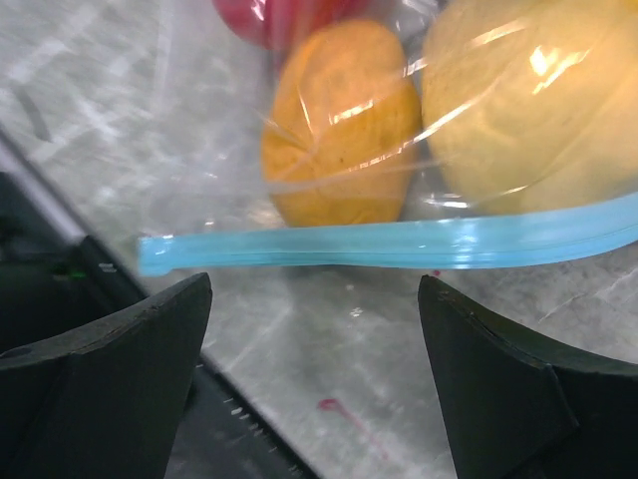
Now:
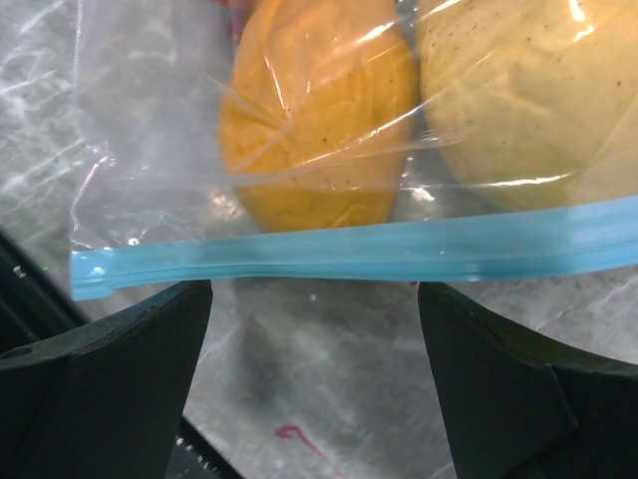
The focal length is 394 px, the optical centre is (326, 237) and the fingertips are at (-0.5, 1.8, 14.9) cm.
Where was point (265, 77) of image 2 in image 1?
[298, 111]
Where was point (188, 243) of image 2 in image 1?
[231, 235]
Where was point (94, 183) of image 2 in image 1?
[166, 189]
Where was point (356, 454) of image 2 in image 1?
[388, 424]
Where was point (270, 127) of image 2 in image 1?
[300, 149]
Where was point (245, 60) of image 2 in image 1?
[283, 97]
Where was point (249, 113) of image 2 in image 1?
[284, 138]
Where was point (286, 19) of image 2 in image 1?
[315, 66]
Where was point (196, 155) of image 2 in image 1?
[243, 169]
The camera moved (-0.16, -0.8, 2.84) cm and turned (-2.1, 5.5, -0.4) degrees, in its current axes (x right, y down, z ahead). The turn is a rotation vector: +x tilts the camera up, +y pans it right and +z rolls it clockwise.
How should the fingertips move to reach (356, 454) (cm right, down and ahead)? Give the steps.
In image 1: (388, 424)
Lens distortion: small
With the camera's turn undone = (388, 424) rotated by (2.1, -5.5, 0.4) degrees = (348, 405)
Shift in y = 405 - 454 = -49 px
Pixels from centre = 405 - 237 = 168 px
Depth = (focal length * move down - pixels from centre * move ahead) / shift = (394 * (-0.8) - 168 * 2.84) / (-49) = (-315.2 - 477.12) / (-49) = -792.32 / (-49) = 16.2 cm
Right of the camera = (x - centre x) * depth / focal length = (356 - 326) * 16.2 / 394 = 1.2 cm
Down from the camera = (y - centre y) * depth / focal length = (454 - 237) * 16.2 / 394 = 8.9 cm
From the fingertips = (right, down, depth) - fingertips = (1.2, 8.9, 16.2) - (-0.5, 1.8, 14.9) = (1.7, 7.1, 1.3) cm
Between the fingers? no
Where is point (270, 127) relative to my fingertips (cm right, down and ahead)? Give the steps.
In image 1: (300, 149)
Lens distortion: small
With the camera's turn undone = (300, 149) rotated by (2.1, -5.5, 0.4) degrees = (262, 132)
Shift in x = 262 - 270 = -8 px, too small to triangulate
Depth by eye ≈ 15.8 cm
Right of the camera = (x - centre x) * depth / focal length = (270 - 326) * 15.8 / 394 = -2.2 cm
Down from the camera = (y - centre y) * depth / focal length = (127 - 237) * 15.8 / 394 = -4.4 cm
From the fingertips = (right, down, depth) - fingertips = (-2.2, -4.4, 15.8) - (-0.5, 1.8, 14.9) = (-1.7, -6.2, 0.9) cm
Between the fingers? no
